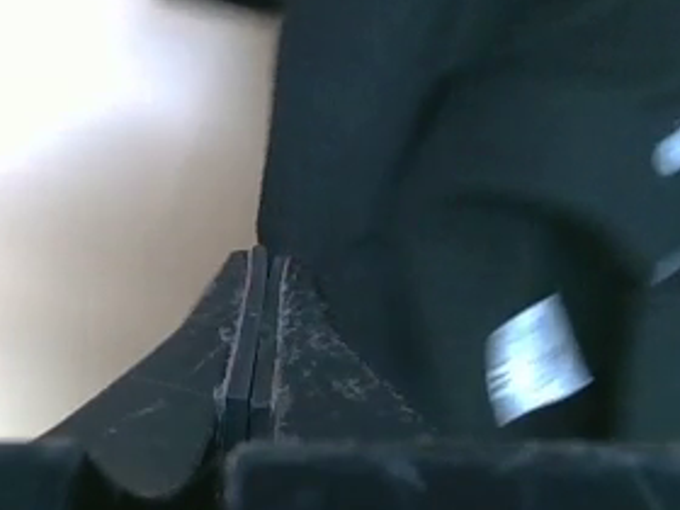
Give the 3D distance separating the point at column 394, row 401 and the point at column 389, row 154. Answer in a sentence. That's roughly 194 mm.
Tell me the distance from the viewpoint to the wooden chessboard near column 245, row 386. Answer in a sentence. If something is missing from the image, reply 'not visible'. not visible
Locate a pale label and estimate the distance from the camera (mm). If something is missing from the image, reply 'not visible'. column 540, row 358, 296 mm
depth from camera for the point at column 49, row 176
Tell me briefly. Roughly 306 mm.
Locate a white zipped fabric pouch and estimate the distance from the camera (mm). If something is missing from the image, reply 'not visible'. not visible
